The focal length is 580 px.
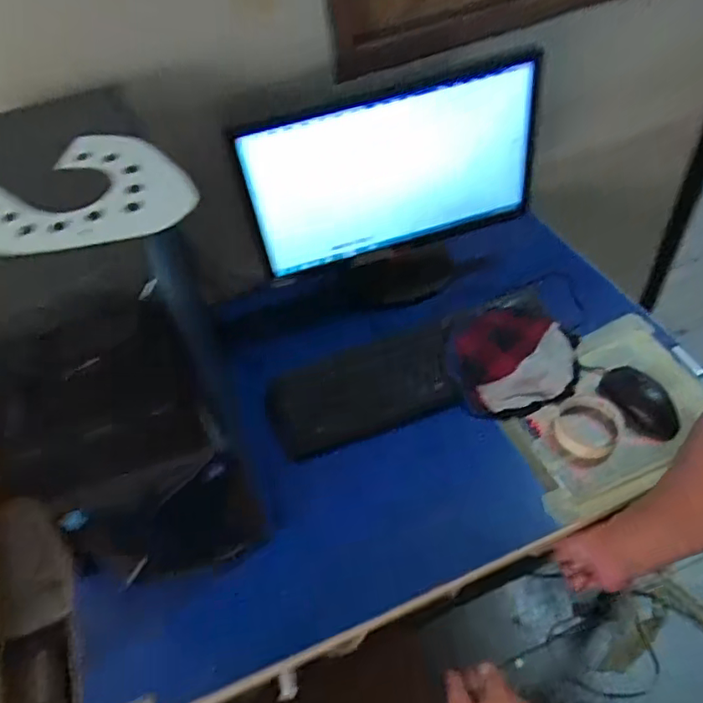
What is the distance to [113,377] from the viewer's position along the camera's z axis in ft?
1.503

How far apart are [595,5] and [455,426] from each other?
68.5 centimetres

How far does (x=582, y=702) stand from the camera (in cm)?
126.2

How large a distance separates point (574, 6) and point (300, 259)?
1.843ft

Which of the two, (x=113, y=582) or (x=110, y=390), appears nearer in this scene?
(x=110, y=390)

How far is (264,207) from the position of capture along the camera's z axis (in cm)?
83.8

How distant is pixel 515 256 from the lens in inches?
39.39

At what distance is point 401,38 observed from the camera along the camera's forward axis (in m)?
0.861

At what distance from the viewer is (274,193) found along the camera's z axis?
827mm

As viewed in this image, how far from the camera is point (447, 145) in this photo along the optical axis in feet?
2.826

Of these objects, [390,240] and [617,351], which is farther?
[390,240]

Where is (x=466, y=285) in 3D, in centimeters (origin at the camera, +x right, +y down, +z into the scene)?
(19.9, -11.4, 100.7)

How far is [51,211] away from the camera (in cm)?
49.7

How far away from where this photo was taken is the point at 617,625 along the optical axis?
135.6 cm

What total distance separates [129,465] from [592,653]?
123.7 cm

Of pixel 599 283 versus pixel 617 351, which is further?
pixel 599 283

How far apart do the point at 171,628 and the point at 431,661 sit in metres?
0.825

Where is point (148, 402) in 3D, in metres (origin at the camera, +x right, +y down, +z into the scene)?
(-0.173, 0.043, 0.495)

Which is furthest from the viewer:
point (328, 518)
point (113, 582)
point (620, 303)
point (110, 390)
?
point (620, 303)

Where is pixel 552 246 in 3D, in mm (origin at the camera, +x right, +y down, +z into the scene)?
(346, -181, 1000)

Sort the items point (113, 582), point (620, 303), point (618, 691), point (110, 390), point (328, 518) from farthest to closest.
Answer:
point (618, 691), point (620, 303), point (328, 518), point (113, 582), point (110, 390)

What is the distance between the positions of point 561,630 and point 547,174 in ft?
3.382

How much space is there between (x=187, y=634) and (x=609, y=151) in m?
1.175
